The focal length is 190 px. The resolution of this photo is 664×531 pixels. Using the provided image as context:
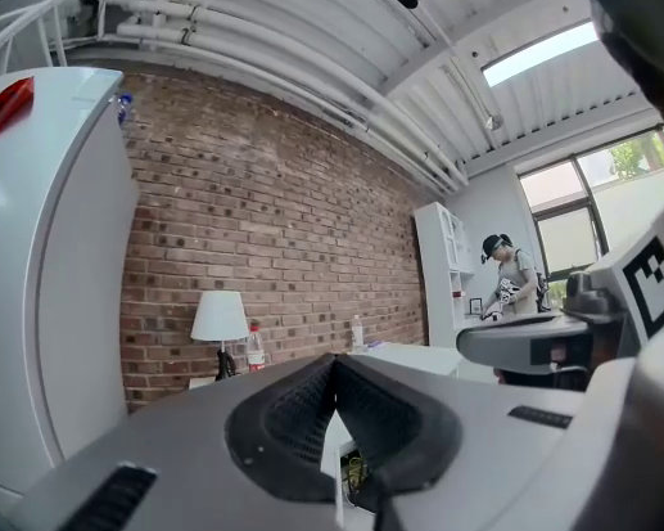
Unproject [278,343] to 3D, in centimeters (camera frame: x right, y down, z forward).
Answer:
(-26.0, 38.2, 88.6)

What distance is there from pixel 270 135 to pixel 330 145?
510 mm

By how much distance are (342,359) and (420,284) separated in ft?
6.151

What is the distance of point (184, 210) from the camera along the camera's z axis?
0.721 meters

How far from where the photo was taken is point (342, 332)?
1.126 m

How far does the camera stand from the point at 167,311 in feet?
2.056

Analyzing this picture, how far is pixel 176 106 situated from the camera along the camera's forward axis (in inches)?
27.82

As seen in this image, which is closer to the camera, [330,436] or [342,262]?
[330,436]

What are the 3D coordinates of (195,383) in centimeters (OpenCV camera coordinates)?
(-51.5, 45.6, 58.2)

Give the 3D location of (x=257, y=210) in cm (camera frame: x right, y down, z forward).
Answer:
(-38.5, -28.6, 94.1)

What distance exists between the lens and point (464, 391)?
5.4cm

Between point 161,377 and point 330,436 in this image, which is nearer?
point 330,436

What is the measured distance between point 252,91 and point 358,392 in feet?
5.558

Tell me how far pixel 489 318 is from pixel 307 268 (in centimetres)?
174.2

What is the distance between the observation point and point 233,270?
32.37 inches

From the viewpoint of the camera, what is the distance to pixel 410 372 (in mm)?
79

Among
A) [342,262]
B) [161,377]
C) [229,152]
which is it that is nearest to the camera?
[161,377]

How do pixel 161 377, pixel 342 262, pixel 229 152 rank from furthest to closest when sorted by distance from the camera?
pixel 342 262 > pixel 229 152 > pixel 161 377

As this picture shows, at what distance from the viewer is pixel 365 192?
1510 millimetres

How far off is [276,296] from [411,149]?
1862 millimetres

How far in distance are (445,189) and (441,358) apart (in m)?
2.473

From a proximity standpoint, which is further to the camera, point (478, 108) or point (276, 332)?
point (478, 108)

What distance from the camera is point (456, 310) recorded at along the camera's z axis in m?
1.556
